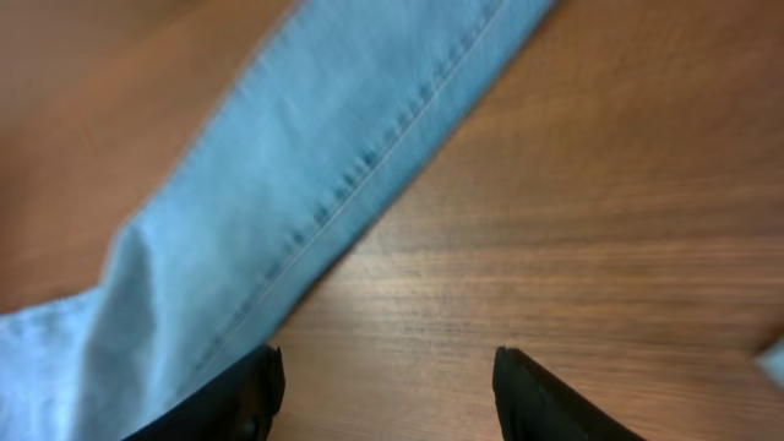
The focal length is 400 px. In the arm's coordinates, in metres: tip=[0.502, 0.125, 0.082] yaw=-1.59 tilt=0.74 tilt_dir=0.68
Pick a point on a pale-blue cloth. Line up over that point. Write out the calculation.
Pale-blue cloth: pixel (355, 92)
Where the gripper would land: (499, 318)
Offset right in the image: about -0.082 m
Offset up in the image: about 0.125 m
Image right, in the arm's axes = (cos(yaw), sin(yaw)) = (cos(-1.59), sin(-1.59)) = (-0.019, -1.000)
Image up, in the arm's axes = (-sin(yaw), cos(yaw)) = (1.000, -0.019)
Move = offset right * image right + offset up * image up = -0.082 * (-0.019, -1.000) + 0.125 * (1.000, -0.019) = (0.127, 0.080) m
Target = tip + move = (0.502, 0.125) + (0.127, 0.080) = (0.629, 0.205) m
Distance to move = sqrt(0.127^2 + 0.080^2) = 0.150 m
Lined up already (within 0.02 m)? 0.150 >= 0.02, so no
